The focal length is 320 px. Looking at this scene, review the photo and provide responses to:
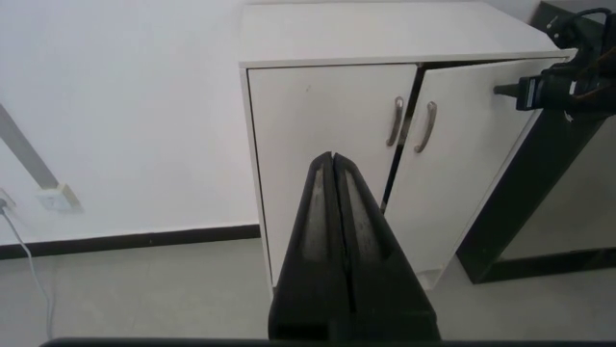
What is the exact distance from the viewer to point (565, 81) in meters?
0.434

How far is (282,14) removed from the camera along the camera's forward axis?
1.907ft

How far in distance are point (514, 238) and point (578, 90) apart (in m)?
0.575

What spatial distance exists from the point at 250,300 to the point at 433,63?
857mm

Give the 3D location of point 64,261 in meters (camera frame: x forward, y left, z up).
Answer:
(1.076, 0.832, -0.288)

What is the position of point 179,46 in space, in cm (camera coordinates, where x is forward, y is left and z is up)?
(68.8, 28.0, 28.6)

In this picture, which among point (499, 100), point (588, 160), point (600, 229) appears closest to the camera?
point (499, 100)

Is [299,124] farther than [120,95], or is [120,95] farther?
[120,95]

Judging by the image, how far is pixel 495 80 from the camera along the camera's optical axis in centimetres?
51.3

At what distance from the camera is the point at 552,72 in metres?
0.446

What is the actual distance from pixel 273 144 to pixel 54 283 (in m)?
1.010

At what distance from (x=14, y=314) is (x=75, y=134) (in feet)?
2.082

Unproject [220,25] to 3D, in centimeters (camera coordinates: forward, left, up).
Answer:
(66.7, 18.3, 32.2)

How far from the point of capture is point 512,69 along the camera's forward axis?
50.5cm

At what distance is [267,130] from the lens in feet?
1.630

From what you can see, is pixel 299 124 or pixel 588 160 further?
pixel 588 160

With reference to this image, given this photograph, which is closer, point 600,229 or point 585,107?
point 585,107

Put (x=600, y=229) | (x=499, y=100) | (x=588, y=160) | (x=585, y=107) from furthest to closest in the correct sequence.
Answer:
(x=600, y=229)
(x=588, y=160)
(x=499, y=100)
(x=585, y=107)

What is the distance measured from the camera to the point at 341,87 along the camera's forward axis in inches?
18.42

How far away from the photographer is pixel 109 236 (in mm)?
1063

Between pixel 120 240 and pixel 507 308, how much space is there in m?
1.314

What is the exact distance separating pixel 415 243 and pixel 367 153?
14.72 inches

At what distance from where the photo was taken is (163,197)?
97.9 centimetres
